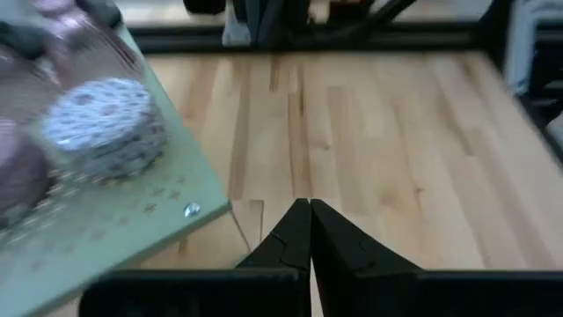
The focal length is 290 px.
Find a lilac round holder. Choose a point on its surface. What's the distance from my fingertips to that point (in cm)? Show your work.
Where the fingertips would meet: at (310, 210), depth ≈ 11.0 cm
Lilac round holder: at (106, 128), depth ≈ 15.9 cm
Ahead = object depth - fingertip depth = 15.9 - 11.0 = 4.9 cm
Right of the fingertips ≈ -11.0 cm
Down from the fingertips ≈ -3.8 cm
Distance = sqrt(ahead^2 + right^2 + down^2) = sqrt(4.9^2 + (-11.0)^2 + (-3.8)^2) = 12.6 cm
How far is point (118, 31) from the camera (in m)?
0.280
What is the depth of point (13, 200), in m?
0.155
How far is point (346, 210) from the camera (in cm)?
32.2
